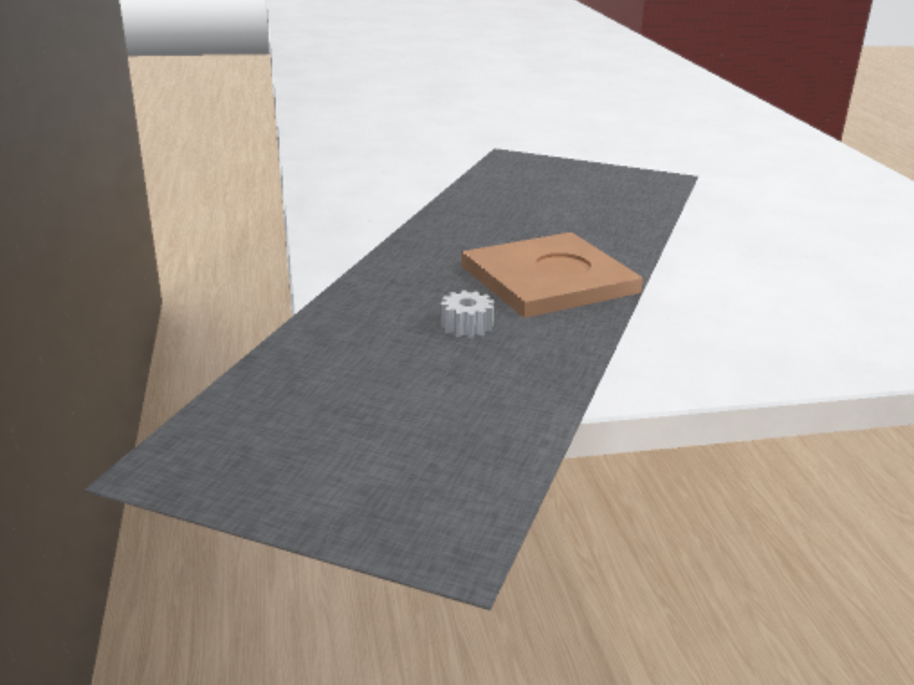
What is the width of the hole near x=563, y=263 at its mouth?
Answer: about 4.4 centimetres
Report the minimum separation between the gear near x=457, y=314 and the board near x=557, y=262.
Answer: about 2.5 centimetres
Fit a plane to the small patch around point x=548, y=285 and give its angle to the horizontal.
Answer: about 1°
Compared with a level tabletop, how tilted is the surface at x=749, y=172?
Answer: about 0°
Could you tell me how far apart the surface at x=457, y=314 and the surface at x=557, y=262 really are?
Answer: about 13.8 centimetres
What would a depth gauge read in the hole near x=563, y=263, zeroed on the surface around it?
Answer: about 0.3 centimetres
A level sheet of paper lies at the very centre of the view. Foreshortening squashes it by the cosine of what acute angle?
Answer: about 61°
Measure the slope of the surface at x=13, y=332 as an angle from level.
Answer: about 90°
